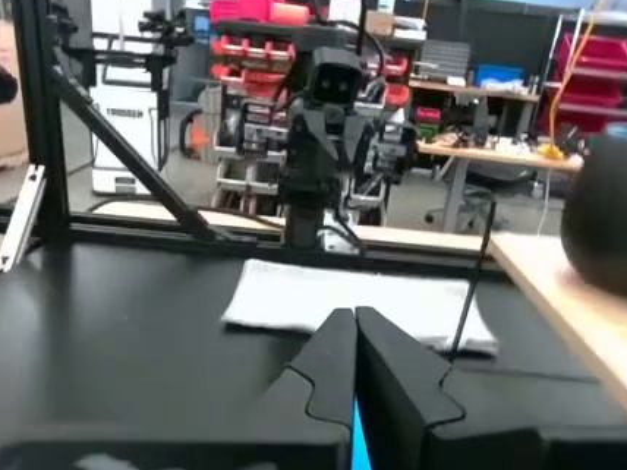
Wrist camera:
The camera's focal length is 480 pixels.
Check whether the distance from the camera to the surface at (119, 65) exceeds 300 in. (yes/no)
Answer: No
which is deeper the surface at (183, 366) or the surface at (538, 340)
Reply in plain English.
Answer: The surface at (538, 340) is more distant.
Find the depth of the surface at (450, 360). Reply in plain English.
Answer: The camera is 19.4 in from the surface at (450, 360).
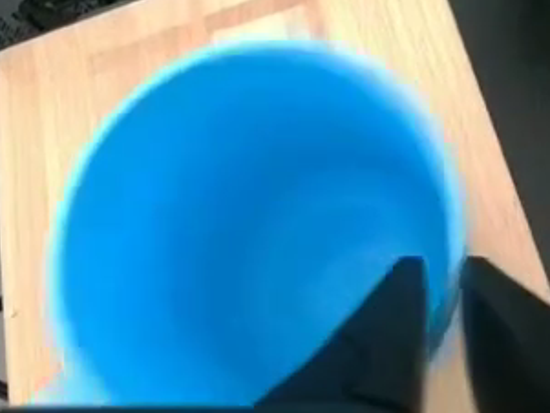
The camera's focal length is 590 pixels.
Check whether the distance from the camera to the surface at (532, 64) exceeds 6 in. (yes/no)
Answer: Yes
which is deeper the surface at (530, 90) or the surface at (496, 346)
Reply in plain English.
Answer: The surface at (530, 90) is more distant.
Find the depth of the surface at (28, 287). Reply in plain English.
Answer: The camera is 9.7 in from the surface at (28, 287).
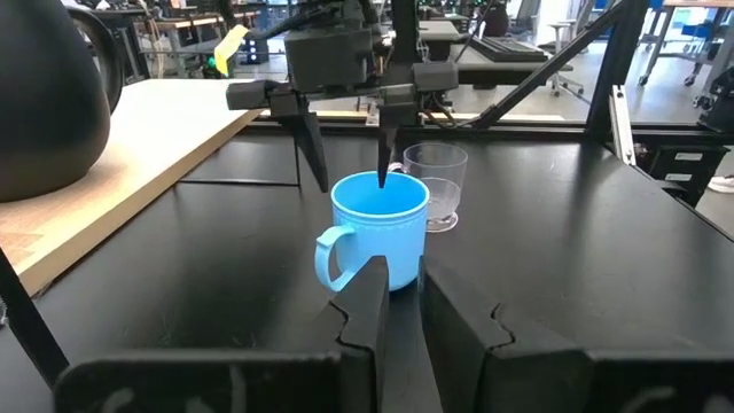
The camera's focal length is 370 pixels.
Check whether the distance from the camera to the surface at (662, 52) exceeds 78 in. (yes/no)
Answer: Yes
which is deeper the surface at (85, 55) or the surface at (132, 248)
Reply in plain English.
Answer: The surface at (132, 248) is more distant.
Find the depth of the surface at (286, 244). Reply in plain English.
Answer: The camera is 16.5 in from the surface at (286, 244).
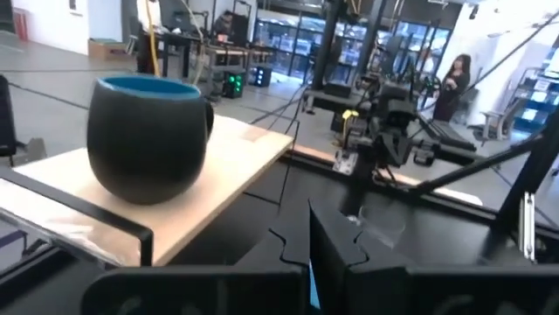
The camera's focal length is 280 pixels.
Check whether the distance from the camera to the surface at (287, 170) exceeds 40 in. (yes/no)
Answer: No
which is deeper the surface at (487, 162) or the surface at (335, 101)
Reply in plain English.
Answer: The surface at (335, 101) is more distant.
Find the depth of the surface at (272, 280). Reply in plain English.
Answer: The camera is 1.4 in from the surface at (272, 280).
